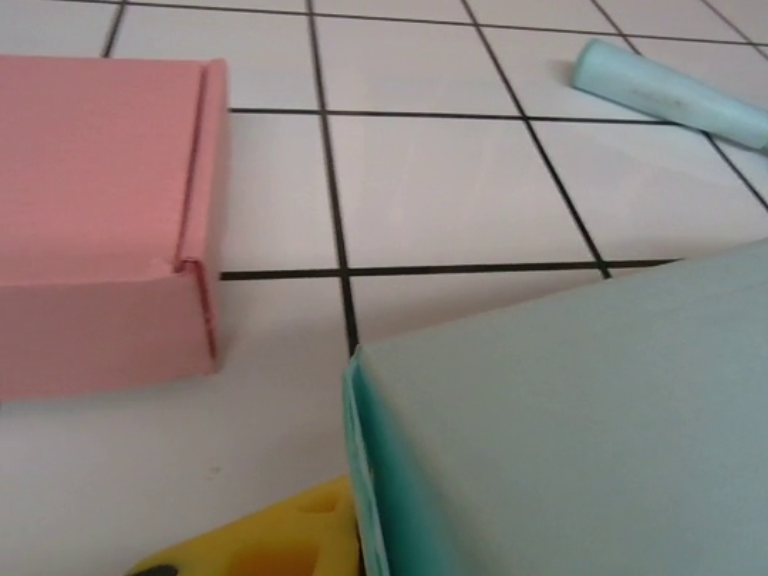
If the paper box near (620,458) were picked up and set down at the pink box near (88,162), it would have traveled across the image to the left.
Relative to the paper box near (620,458), the pink box near (88,162) in camera depth is farther.
In image terms, the vertical direction the paper box near (620,458) must move to reach the pink box near (88,162) is up.
